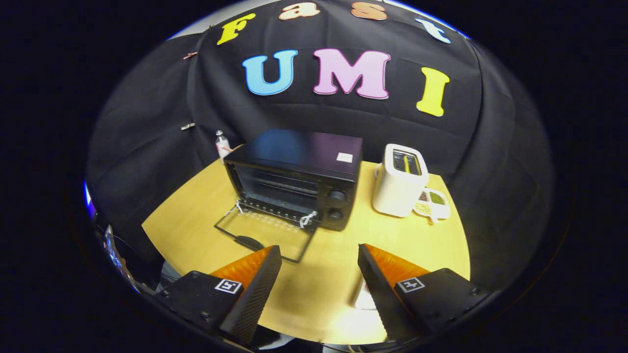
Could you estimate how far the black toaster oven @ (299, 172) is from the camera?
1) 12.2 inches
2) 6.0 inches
1)
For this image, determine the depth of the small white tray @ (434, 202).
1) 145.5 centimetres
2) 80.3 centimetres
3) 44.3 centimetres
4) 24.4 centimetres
3)
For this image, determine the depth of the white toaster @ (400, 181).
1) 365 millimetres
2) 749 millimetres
1)
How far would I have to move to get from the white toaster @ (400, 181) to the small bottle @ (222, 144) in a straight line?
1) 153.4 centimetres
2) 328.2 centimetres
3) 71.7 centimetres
3)
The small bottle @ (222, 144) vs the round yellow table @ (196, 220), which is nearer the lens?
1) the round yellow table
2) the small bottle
1)
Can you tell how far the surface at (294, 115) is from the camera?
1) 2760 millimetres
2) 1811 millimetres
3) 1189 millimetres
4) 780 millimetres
4)
